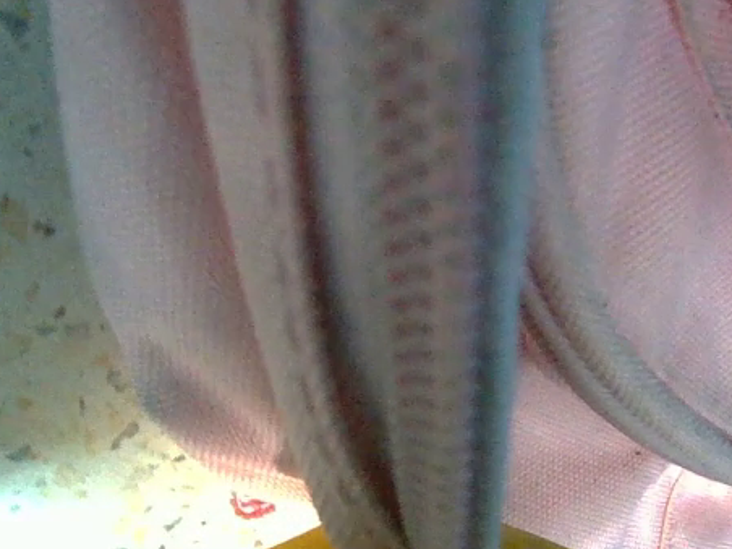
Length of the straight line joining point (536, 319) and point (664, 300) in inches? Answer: 1.2
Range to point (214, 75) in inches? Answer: 2.7
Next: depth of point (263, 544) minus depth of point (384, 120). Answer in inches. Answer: 2.5
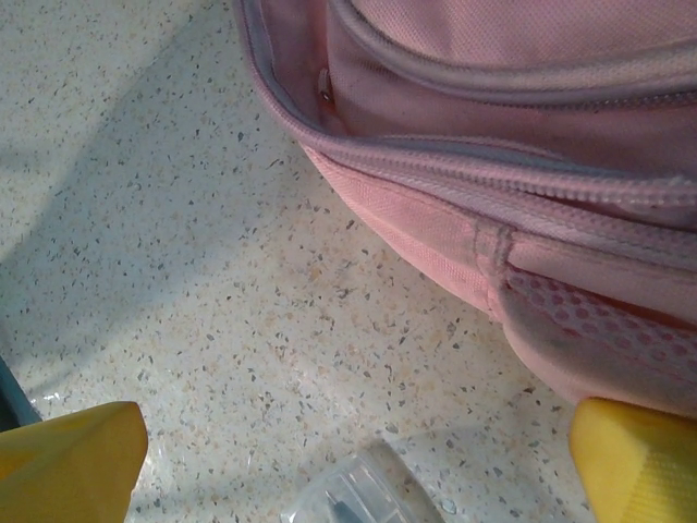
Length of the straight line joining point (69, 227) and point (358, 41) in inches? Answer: 8.2
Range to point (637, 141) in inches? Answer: 3.8
